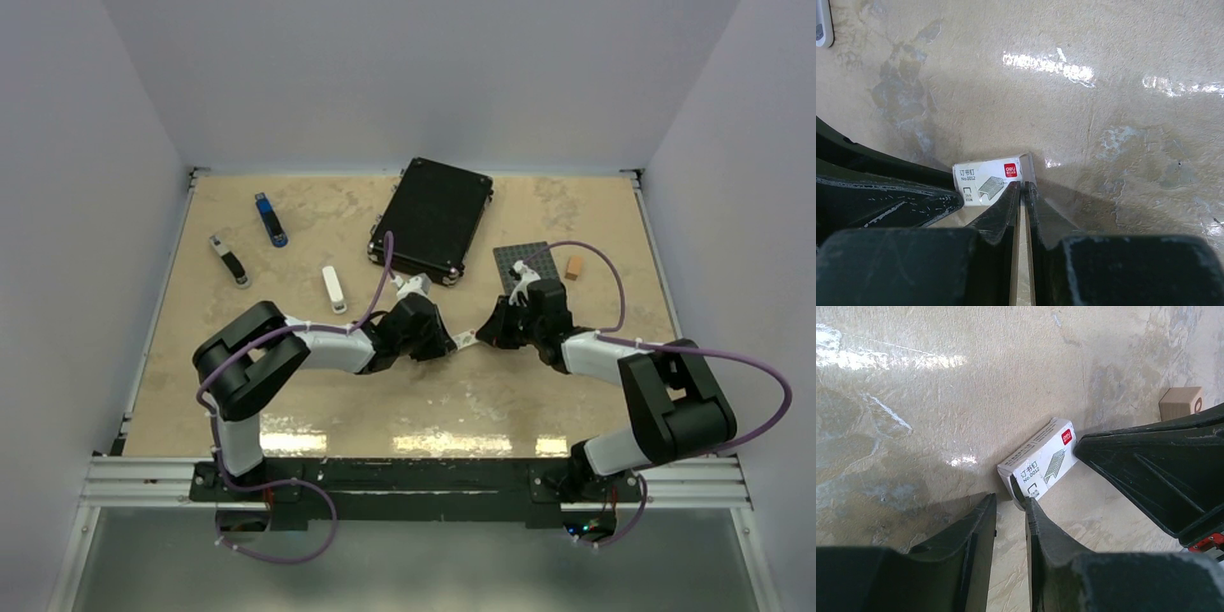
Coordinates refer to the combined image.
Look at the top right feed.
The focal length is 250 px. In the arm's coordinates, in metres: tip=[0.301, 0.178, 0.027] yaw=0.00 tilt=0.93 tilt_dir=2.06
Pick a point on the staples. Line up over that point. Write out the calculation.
Staples: at (988, 182)
Where the gripper would land: (1036, 182)
Gap right in the image ≈ -0.025 m
Gap up in the image ≈ 0.001 m
Image right, in the arm's axes = (cos(yaw), sin(yaw)) = (cos(0.00), sin(0.00)) = (1.000, 0.000)
Image up, in the arm's axes = (-sin(yaw), cos(yaw)) = (0.000, 1.000)
Move = gap right × image right + gap up × image up = -0.025 × (1.000, 0.000) + 0.001 × (0.000, 1.000) = (-0.025, 0.001) m
Goal = tip + move = (0.301, 0.178) + (-0.025, 0.001) = (0.276, 0.179) m
Distance to move = √((-0.025)² + 0.001²) = 0.025 m
Lined up already (within 0.02 m)? 0.025 ≥ 0.02, so no
